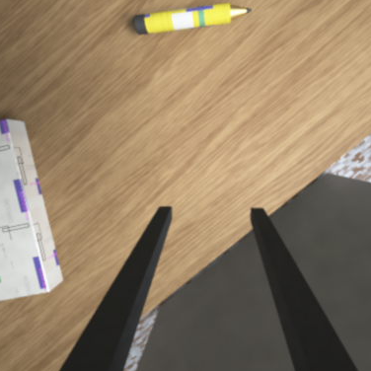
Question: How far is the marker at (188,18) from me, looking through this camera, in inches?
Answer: ~7.7 inches

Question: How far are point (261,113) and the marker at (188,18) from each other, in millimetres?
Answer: ~109 millimetres

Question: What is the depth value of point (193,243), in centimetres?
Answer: ~24.4 centimetres

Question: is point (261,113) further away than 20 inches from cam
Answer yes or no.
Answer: no

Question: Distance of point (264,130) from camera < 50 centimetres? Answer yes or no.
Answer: yes

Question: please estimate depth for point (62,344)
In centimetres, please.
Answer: ~28.4 centimetres

